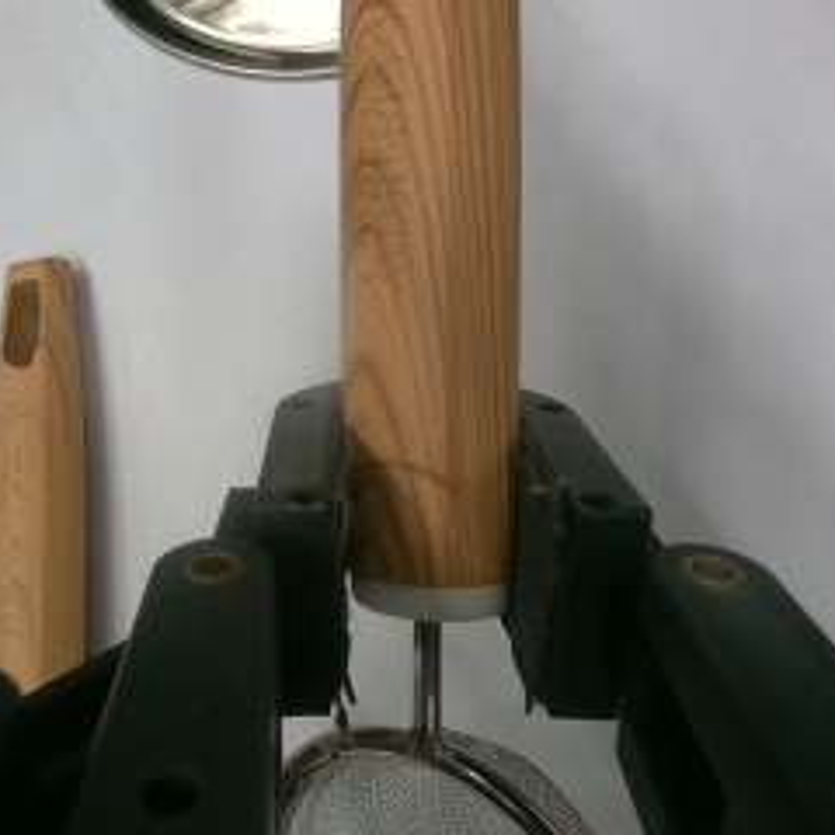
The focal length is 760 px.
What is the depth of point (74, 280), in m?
0.19
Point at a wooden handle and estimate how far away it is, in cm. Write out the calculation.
Location: (429, 50)
Endpoints: (346, 309), (516, 309)
Apparent size = 516 − 346 = 170 px
Physical size ≈ 2.0 cm
Distance from the camera = focal length × physical size / apparent size = 760 × 2.0 / 170 = 8.9 cm
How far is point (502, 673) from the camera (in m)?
0.16
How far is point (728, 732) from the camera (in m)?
0.05
